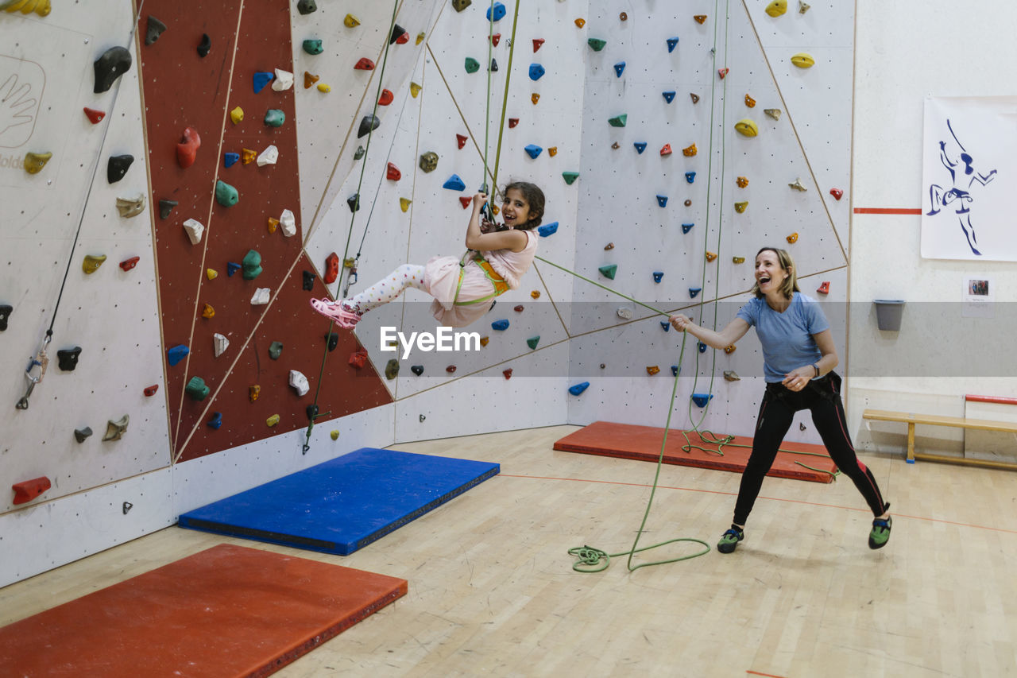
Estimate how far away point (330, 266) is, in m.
4.297
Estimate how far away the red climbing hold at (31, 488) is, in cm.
289.3
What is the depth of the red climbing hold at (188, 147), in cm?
331.8
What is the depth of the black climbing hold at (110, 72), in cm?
293.8
